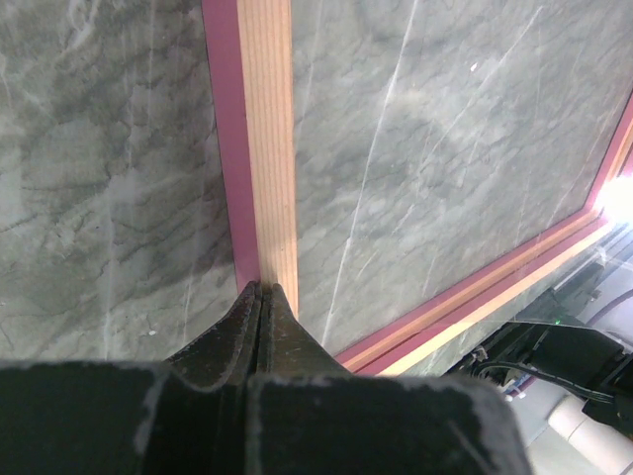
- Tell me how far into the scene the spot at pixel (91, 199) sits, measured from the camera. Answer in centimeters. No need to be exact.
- around 12 centimeters
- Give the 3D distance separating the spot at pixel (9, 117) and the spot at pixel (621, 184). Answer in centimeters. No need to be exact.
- around 43 centimeters
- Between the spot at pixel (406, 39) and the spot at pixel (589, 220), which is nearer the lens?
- the spot at pixel (406, 39)
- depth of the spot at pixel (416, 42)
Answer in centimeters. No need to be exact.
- around 16 centimeters
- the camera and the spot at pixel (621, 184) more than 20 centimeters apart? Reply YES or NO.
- YES
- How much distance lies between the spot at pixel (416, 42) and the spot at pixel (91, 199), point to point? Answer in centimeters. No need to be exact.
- around 13 centimeters
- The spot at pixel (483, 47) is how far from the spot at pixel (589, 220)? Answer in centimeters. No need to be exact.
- around 26 centimeters
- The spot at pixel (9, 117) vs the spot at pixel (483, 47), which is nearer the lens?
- the spot at pixel (9, 117)
